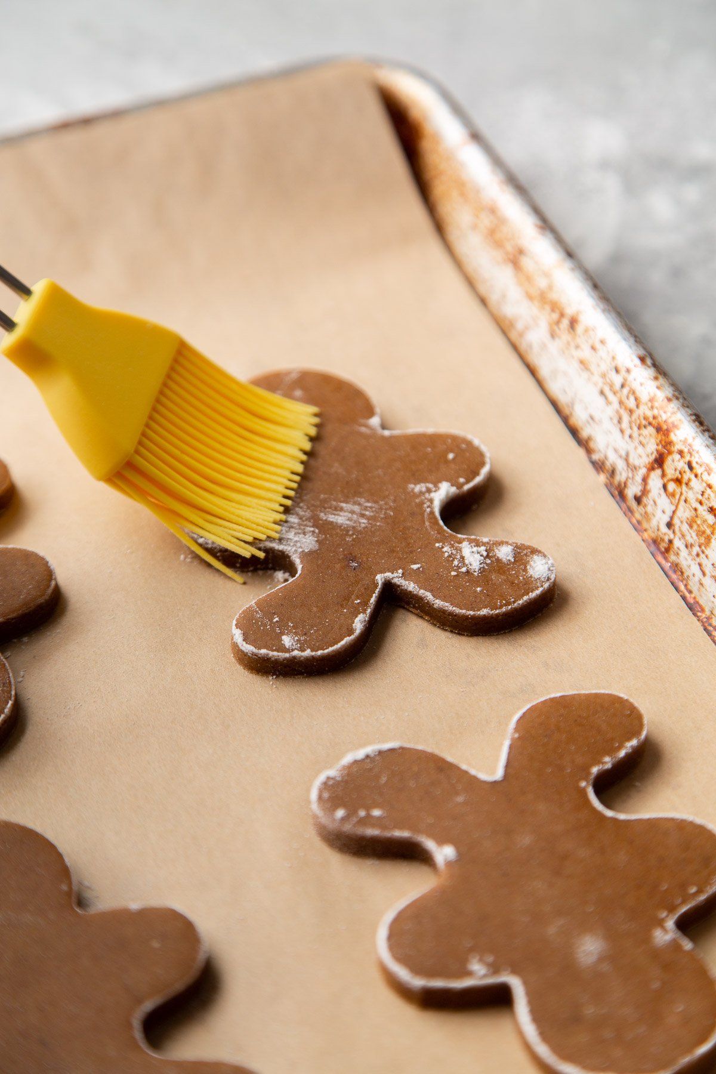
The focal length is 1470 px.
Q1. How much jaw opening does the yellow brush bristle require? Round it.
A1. 5 centimetres, roughly.

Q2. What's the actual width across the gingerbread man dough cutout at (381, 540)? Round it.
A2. Around 6 centimetres across.

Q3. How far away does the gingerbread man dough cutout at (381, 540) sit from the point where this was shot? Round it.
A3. 31 centimetres, roughly.

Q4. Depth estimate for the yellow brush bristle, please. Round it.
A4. 31 centimetres or so.

